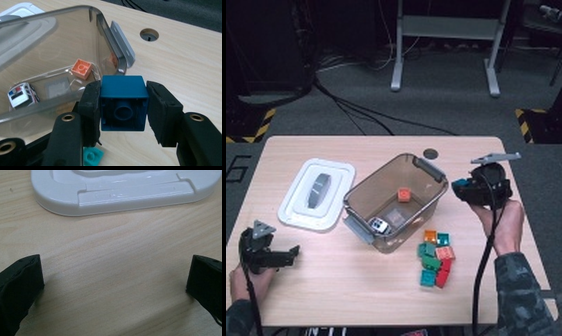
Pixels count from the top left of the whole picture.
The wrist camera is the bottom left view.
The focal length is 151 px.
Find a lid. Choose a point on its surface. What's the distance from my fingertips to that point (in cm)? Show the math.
Where the fingertips would meet: at (114, 261), depth ≈ 11.2 cm
Lid: at (121, 191), depth ≈ 12.0 cm
Forward = object depth - fingertip depth = 12.0 - 11.2 = 0.8 cm
Right of the fingertips ≈ 0.6 cm
Down from the fingertips ≈ -5.6 cm
Total distance = √(forward² + right² + down²) = √(0.8² + 0.6² + (-5.6)²) = 5.7 cm
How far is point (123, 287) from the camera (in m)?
0.097
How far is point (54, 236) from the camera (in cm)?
11.4
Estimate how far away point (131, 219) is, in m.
0.121
